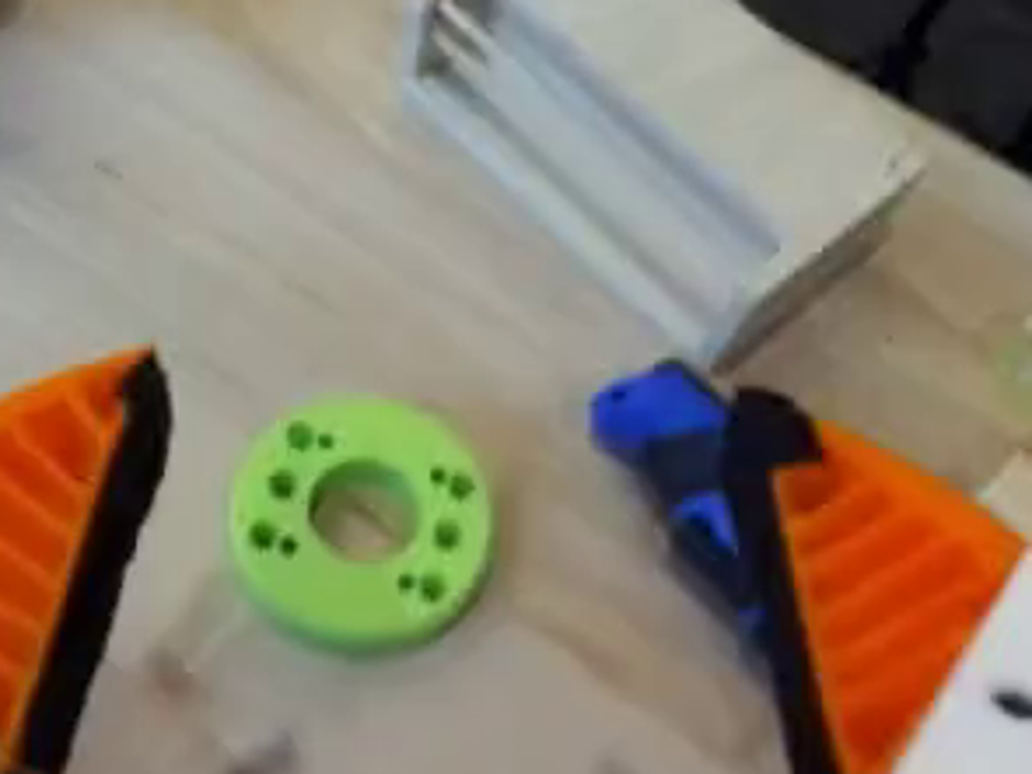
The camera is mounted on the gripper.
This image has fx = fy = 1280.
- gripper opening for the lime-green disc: 0.085 meters.
